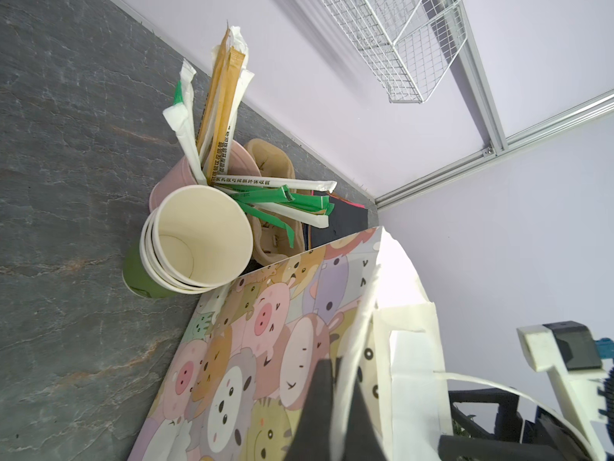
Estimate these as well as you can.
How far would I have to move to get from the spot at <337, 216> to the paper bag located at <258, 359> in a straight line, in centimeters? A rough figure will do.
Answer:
39 centimeters
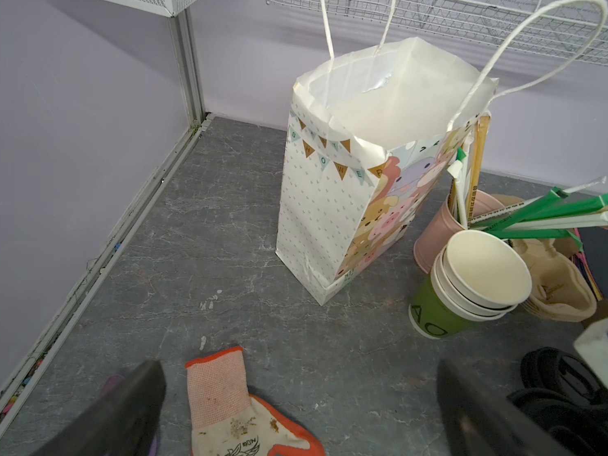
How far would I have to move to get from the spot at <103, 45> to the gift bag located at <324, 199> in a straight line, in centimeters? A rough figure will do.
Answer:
40 centimeters
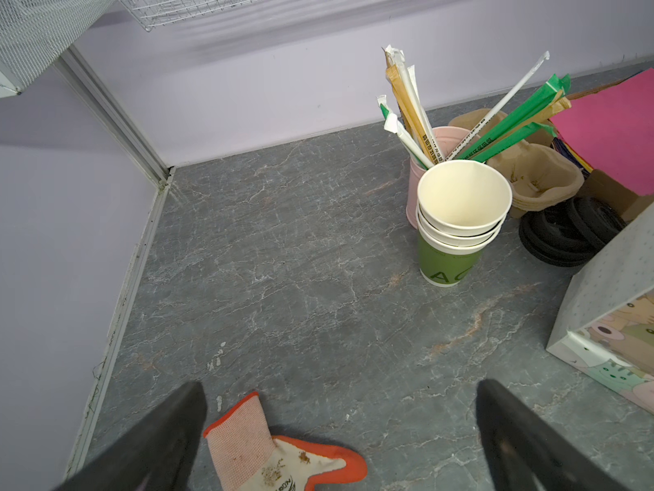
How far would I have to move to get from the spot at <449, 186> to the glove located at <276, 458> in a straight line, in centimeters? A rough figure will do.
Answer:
33 centimeters
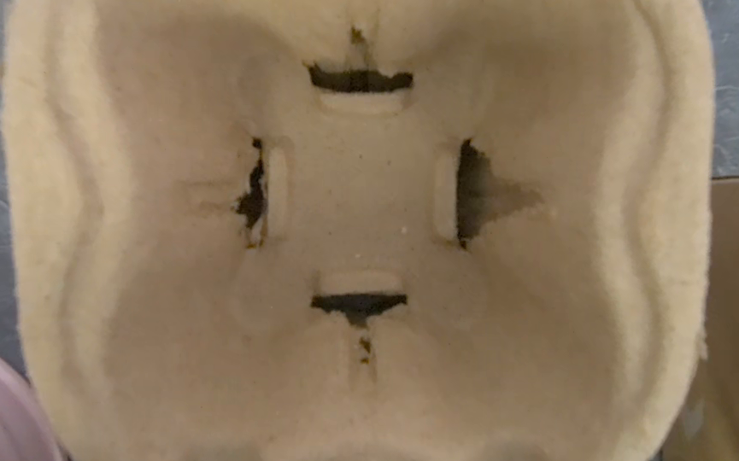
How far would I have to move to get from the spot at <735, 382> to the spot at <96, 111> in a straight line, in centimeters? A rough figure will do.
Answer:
14 centimeters
